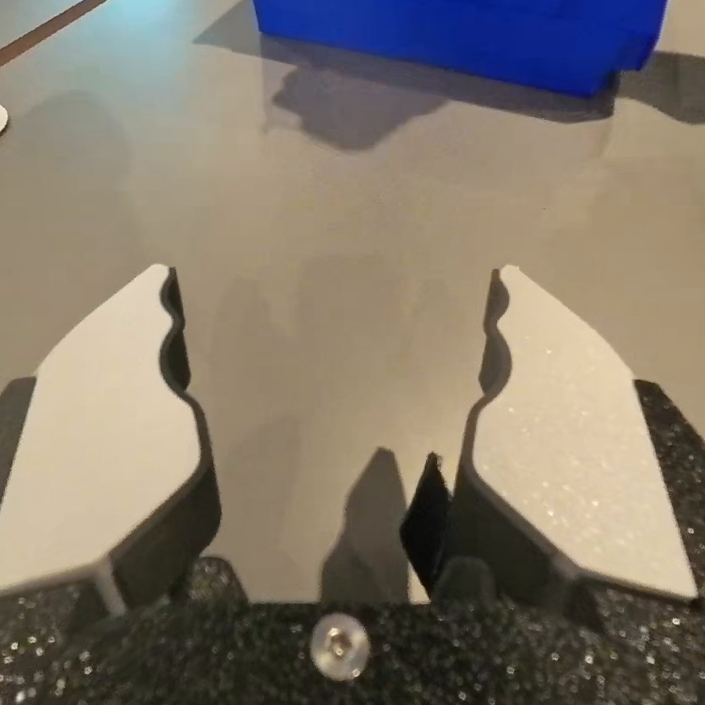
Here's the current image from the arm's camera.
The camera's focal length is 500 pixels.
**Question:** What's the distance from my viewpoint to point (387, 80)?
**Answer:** It's about 35.1 centimetres away.

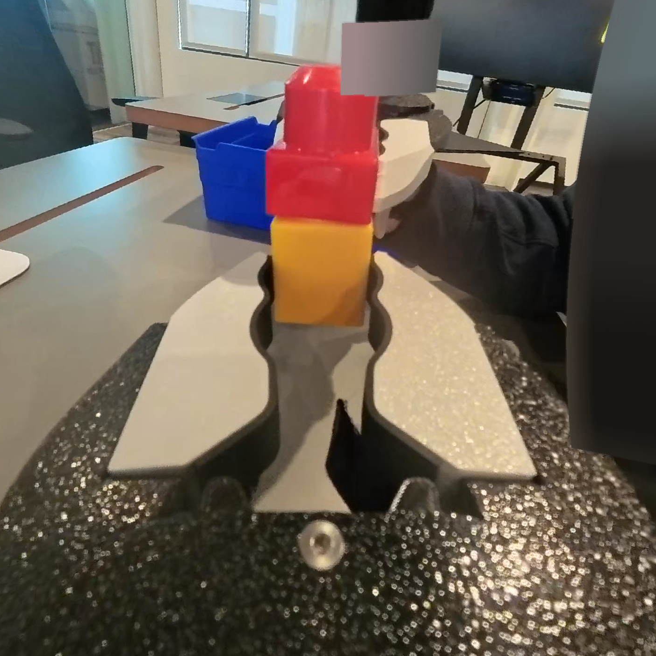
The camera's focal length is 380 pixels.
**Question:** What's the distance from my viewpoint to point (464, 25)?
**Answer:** It's about 207.7 centimetres away.

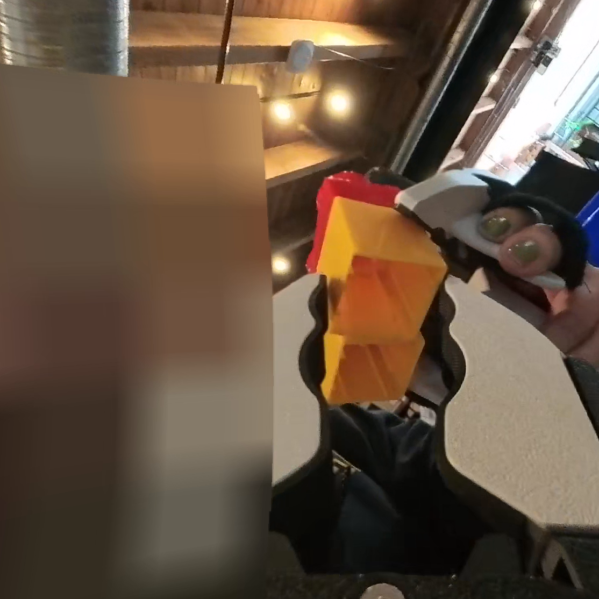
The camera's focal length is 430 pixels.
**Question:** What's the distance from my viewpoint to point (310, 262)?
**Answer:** It's about 17.9 centimetres away.

